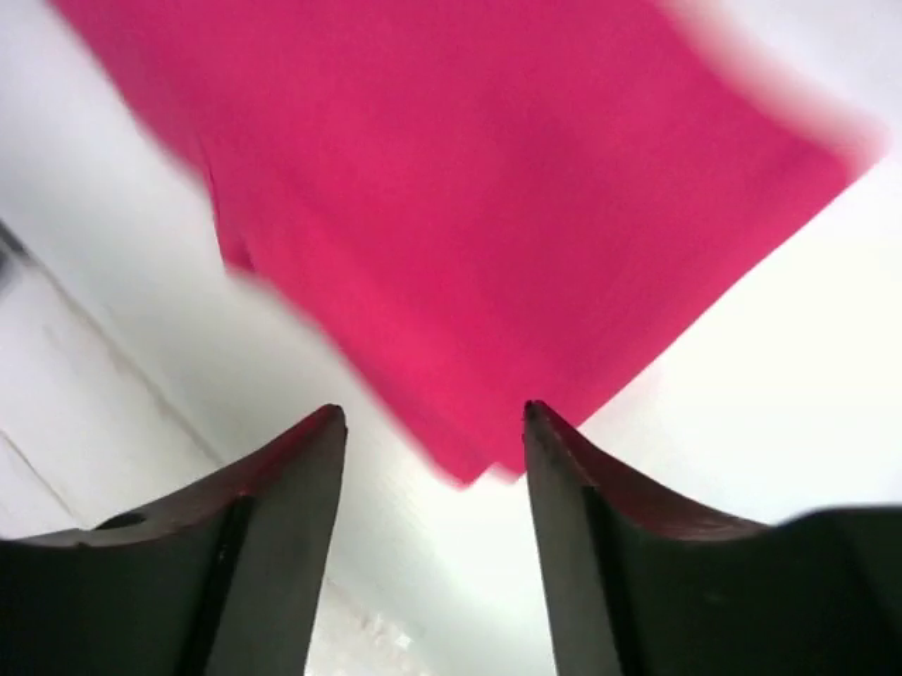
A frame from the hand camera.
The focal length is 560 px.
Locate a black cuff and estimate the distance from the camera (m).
This photo doesn't show any black cuff.
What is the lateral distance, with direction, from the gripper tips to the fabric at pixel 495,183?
right 0.030 m
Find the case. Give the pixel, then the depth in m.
I can't tell, because I don't see any case.
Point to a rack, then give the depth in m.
I don't see a rack.
